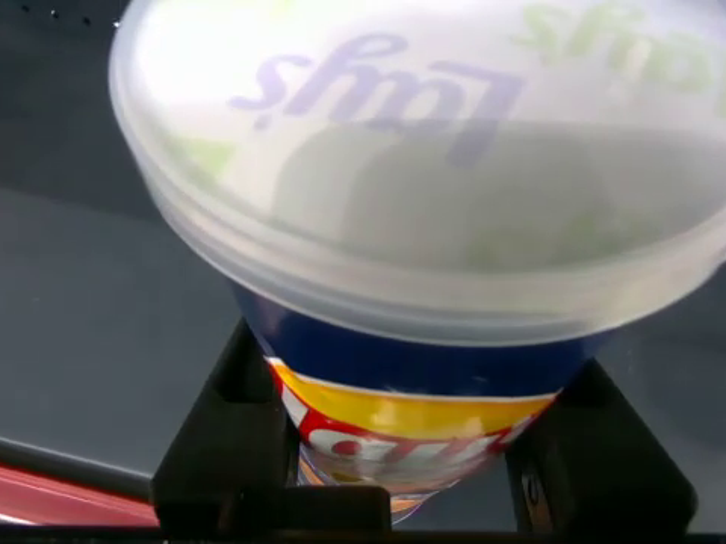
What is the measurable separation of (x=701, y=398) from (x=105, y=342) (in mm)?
325

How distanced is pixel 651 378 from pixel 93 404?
0.296 meters

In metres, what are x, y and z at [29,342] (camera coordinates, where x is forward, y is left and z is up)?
(0.252, 0.172, -0.036)

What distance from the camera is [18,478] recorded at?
0.736 feet

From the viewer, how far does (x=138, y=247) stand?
0.953 feet

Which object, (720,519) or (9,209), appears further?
(9,209)

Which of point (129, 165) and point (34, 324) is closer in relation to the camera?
point (34, 324)

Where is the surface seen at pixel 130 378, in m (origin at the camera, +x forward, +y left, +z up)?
(0.248, 0.117, -0.054)

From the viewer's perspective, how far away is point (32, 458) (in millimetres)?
225

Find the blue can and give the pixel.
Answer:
(454, 166)

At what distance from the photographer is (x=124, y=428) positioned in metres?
0.234

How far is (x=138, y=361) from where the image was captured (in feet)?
0.829

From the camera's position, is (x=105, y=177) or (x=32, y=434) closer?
(x=32, y=434)

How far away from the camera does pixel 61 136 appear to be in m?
0.332

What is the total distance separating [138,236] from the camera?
294mm

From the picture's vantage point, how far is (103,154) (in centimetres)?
32.6

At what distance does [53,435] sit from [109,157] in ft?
0.596

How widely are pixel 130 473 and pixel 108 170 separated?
19.4 centimetres
